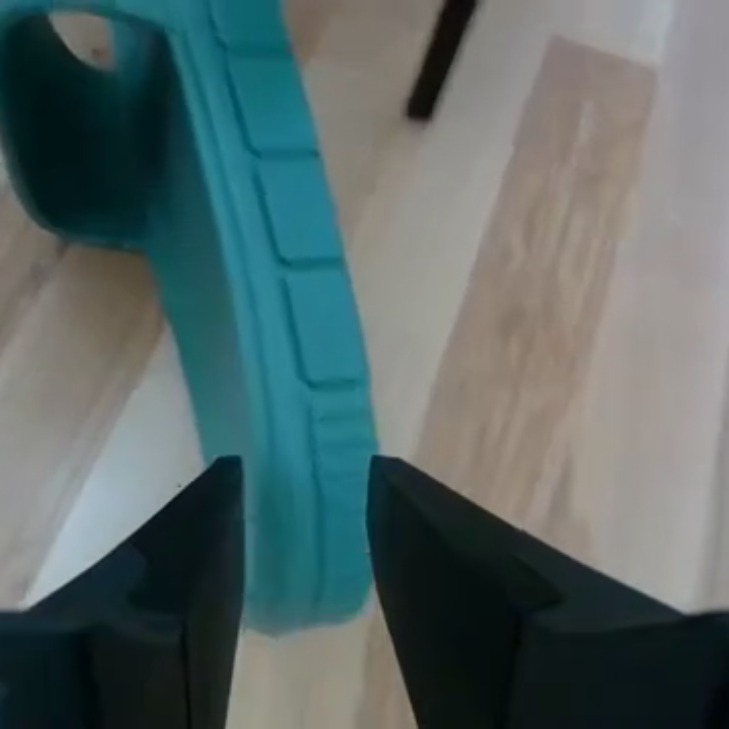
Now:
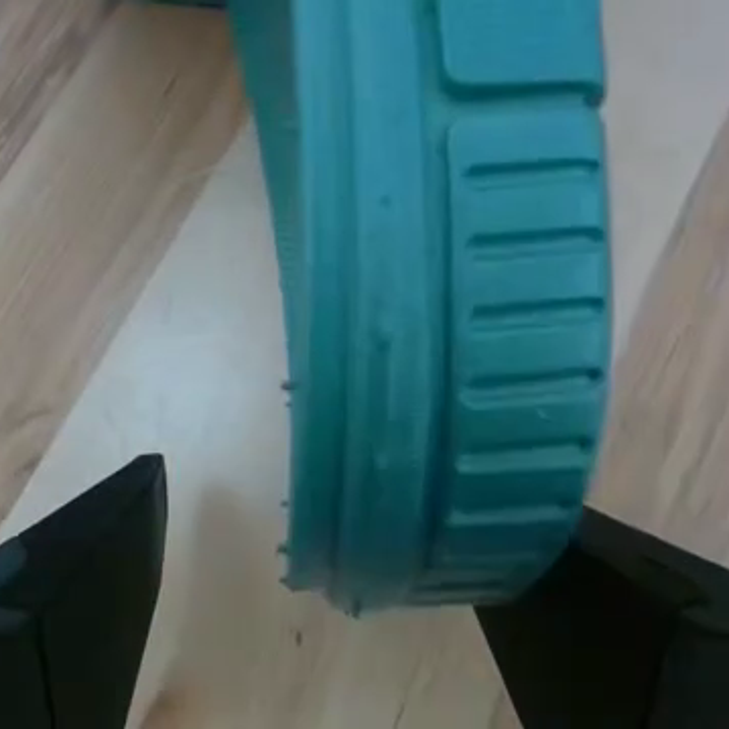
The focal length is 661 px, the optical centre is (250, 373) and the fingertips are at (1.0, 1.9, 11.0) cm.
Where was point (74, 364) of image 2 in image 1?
[55, 508]
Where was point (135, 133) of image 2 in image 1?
[89, 340]
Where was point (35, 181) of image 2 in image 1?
[15, 376]
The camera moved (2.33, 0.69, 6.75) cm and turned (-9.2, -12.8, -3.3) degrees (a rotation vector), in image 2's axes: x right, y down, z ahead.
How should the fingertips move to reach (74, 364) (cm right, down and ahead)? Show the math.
In image 1: (55, 508)
Lens distortion: small
Corrected for the turn = (55, 508) rotated by (9.2, 12.8, 3.3) degrees = (206, 390)
Shift in x = 206 − 74 = 132 px
Pixels from centre = 206 − 250 = -44 px
Depth = (focal length × move right − pixels from centre × move ahead) / shift = (661 × 2.33 − (-44) × 6.75) / 132 = (1540.13 − (-297)) / 132 = 1837.13 / 132 = 13.9 cm
Right of the camera = (x − centre x) × depth / focal length = (74 − 250) × 13.9 / 661 = -3.7 cm
Down from the camera = (y − centre y) × depth / focal length = (364 − 373) × 13.9 / 661 = -0.2 cm
Offset = (right, down, depth) − fingertips = (-3.7, -0.2, 13.9) − (1.0, 1.9, 11.0) = (-4.7, -2.1, 2.9) cm
Between the fingers? no
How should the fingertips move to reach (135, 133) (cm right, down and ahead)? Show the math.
In image 1: (89, 340)
Lens distortion: small
Corrected for the turn = (89, 340) rotated by (9.2, 12.8, 3.3) degrees = (243, 229)
Shift in x = 243 − 135 = 108 px
Pixels from centre = 243 − 250 = -7 px
Depth = (focal length × move right − pixels from centre × move ahead) / shift = (661 × 2.33 − (-7) × 6.75) / 108 = (1540.13 − (-47.25)) / 108 = 1587.38 / 108 = 14.7 cm
Right of the camera = (x − centre x) × depth / focal length = (135 − 250) × 14.7 / 661 = -2.6 cm
Down from the camera = (y − centre y) × depth / focal length = (133 − 373) × 14.7 / 661 = -5.3 cm
Offset = (right, down, depth) − fingertips = (-2.6, -5.3, 14.7) − (1.0, 1.9, 11.0) = (-3.6, -7.2, 3.7) cm
Between the fingers? no
